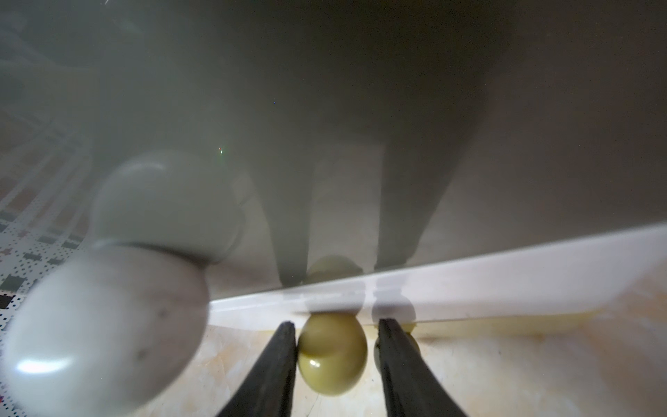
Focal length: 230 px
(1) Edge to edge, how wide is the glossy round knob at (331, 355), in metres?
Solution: 0.026 metres
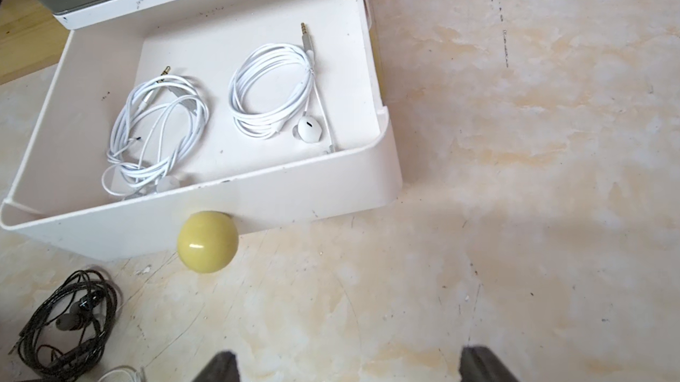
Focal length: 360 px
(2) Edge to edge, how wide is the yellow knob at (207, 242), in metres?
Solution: 0.028 metres
